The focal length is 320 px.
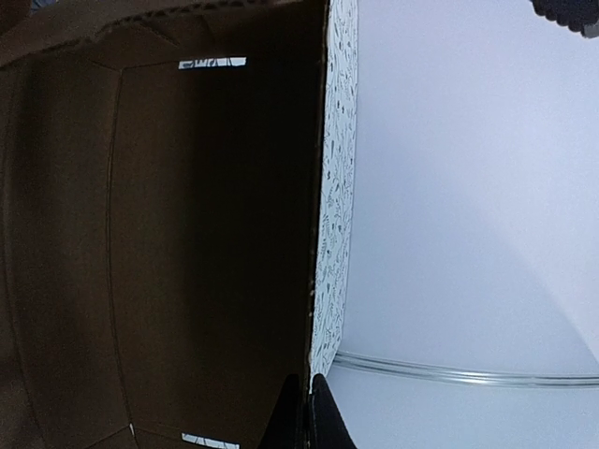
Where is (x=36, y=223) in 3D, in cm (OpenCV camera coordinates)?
(-10.5, 0.0, 9.6)

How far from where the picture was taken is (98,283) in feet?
0.430

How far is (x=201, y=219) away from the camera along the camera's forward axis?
0.130m

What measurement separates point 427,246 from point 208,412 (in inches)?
26.30

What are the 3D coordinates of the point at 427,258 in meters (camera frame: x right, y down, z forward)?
(0.301, 0.086, 0.718)

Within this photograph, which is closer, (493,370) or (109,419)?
(109,419)

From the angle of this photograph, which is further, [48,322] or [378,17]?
[378,17]

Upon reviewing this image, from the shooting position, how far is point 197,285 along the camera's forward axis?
0.436ft

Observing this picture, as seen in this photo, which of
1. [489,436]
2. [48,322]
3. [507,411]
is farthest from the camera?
[507,411]

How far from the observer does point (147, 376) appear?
0.141 meters

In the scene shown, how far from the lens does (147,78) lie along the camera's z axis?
0.416ft

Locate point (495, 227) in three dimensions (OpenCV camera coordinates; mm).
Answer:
(448, 12, 641)

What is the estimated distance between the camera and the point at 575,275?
23.18 inches

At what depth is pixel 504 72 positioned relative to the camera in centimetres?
54.4

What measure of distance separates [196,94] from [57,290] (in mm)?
105

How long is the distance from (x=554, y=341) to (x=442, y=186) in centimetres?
56.2

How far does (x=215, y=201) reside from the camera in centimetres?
12.9

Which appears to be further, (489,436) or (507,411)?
(507,411)

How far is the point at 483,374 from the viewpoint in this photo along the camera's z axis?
73.2cm

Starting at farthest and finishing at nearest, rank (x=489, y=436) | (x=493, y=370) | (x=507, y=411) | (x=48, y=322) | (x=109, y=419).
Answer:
(x=493, y=370), (x=507, y=411), (x=489, y=436), (x=109, y=419), (x=48, y=322)

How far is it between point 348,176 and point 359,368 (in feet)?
1.778

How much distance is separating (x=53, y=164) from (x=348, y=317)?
32.11 inches

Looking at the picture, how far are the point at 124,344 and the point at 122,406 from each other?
0.135 ft
